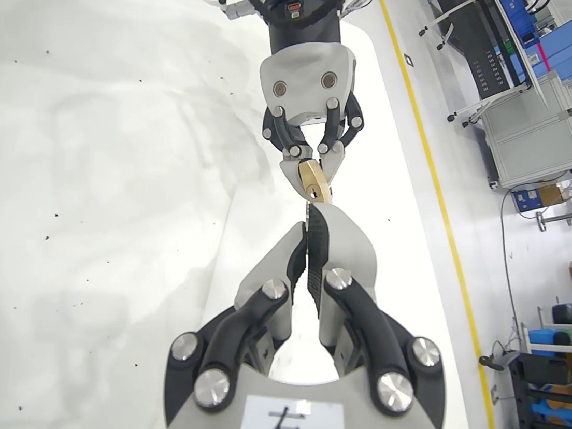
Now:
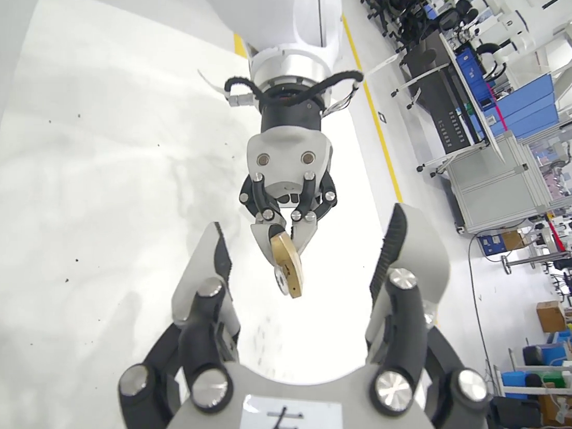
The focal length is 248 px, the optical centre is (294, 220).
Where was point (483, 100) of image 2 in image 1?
[525, 35]
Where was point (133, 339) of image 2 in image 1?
[131, 299]
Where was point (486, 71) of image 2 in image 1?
[528, 3]
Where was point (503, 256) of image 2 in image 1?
[538, 212]
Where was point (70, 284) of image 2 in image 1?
[57, 242]
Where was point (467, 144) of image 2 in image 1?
[505, 87]
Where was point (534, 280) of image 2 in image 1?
[570, 237]
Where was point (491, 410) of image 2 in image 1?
[516, 366]
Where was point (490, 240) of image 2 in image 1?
[526, 195]
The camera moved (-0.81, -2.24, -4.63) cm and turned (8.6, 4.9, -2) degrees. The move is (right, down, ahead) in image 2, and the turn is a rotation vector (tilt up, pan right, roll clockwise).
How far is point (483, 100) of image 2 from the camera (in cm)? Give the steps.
Same point in image 1: (525, 35)
Lens distortion: too large to triangulate
Estimated depth ≈ 240.7 cm
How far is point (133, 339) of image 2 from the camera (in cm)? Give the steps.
Same point in image 1: (131, 299)
Lens distortion: too large to triangulate
Estimated depth ≈ 24.0 cm
